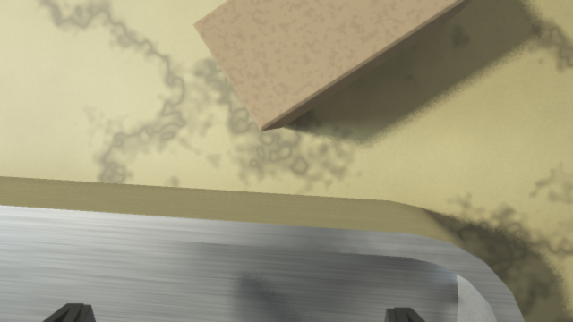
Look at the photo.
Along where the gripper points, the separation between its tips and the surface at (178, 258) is 4.8 centimeters.
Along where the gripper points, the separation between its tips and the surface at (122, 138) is 7.2 centimeters.
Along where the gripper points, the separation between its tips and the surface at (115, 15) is 9.1 centimeters.
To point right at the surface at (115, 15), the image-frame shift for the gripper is up.
